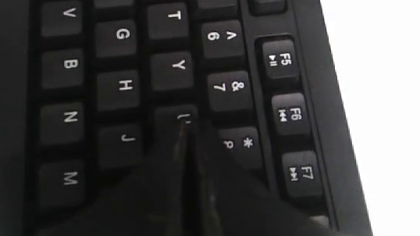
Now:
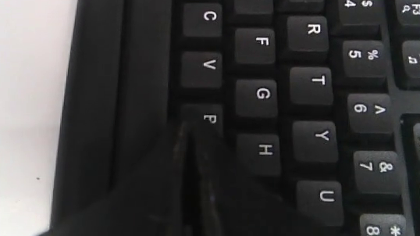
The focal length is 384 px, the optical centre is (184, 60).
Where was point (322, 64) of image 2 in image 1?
[178, 0]
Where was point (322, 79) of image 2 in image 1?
[177, 14]
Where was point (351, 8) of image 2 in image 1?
out of view
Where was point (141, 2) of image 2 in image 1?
out of view
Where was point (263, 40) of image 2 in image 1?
out of view
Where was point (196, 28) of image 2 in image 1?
out of view
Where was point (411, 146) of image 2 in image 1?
[261, 65]
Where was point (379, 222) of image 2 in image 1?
[232, 136]
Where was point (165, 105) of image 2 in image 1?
[26, 56]
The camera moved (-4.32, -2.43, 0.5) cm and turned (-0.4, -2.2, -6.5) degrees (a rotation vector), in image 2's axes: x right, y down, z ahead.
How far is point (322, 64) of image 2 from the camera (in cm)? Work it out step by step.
In image 1: (178, 0)
Lens distortion: small
With the camera's turn undone = (178, 0) rotated by (0.4, 2.2, 6.5) degrees = (200, -2)
Parallax in x = 200 - 322 = -122 px
Pixels from centre = 200 - 184 = 16 px
Depth = (focal length * move right - pixels from centre * move ahead) / parallax = (384 * (-4.32) - 16 * 0.5) / (-122) = (-1658.88 - 8) / (-122) = -1666.88 / (-122) = 13.7 cm
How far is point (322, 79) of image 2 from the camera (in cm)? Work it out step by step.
In image 1: (177, 14)
Lens distortion: small
With the camera's turn undone = (177, 14) rotated by (0.4, 2.2, 6.5) degrees = (197, 12)
Parallax in x = 197 - 322 = -125 px
Pixels from centre = 197 - 184 = 13 px
Depth = (focal length * move right - pixels from centre * move ahead) / parallax = (384 * (-4.32) - 13 * 0.5) / (-125) = (-1658.88 - 6.5) / (-125) = -1665.38 / (-125) = 13.3 cm
